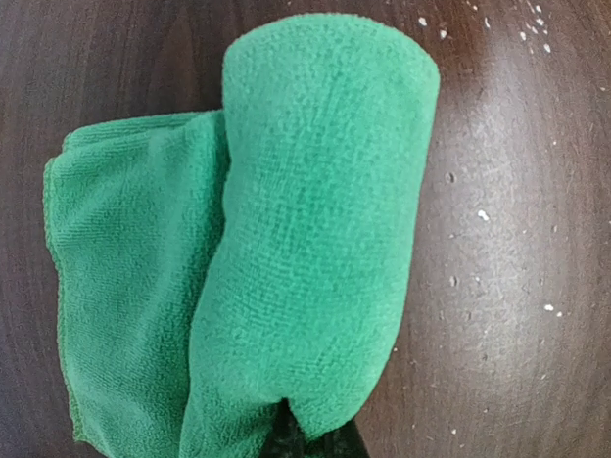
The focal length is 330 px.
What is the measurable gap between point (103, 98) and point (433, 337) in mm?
175

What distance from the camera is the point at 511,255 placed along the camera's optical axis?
4.30 inches

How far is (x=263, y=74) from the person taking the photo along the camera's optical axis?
6.7 centimetres

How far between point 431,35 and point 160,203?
0.121 m

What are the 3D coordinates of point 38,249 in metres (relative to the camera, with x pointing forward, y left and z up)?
(0.130, 0.136, -0.009)

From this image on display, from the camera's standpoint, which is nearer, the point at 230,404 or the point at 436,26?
the point at 230,404

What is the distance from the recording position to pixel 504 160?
0.109 m

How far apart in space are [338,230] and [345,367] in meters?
0.030

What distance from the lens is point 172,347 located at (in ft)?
0.312

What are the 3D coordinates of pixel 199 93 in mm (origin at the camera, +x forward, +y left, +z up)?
(121, 43, 55)

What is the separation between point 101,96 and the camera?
0.126 m

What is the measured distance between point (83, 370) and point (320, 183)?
12.1 centimetres

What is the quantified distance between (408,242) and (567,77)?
0.123 meters

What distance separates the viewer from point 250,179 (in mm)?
70

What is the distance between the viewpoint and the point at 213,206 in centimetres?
9.2

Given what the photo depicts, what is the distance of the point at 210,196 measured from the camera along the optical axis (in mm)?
92

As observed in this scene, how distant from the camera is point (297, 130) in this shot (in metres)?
0.065

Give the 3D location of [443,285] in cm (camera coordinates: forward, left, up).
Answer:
(11.2, -5.0, -2.0)

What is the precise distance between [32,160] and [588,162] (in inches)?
10.56

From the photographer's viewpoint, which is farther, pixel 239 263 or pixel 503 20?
pixel 503 20

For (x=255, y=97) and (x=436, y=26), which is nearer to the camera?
(x=255, y=97)
